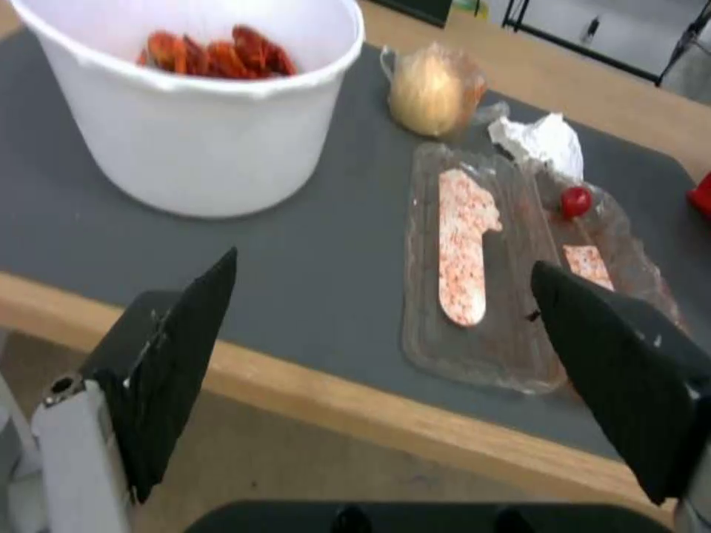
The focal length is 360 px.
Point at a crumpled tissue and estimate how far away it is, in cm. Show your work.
Position in the image: (544, 141)
Endpoints: (488, 126), (581, 152)
Apparent size = √((581 − 488)² + (152 − 126)²) = 97 px
Real size ≈ 10.5 cm
Depth = focal length × real size ÷ apparent size = 360 × 10.5 ÷ 97 = 39.0 cm
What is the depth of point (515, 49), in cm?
64.1
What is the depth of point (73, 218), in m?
0.242
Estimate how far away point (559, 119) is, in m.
0.423
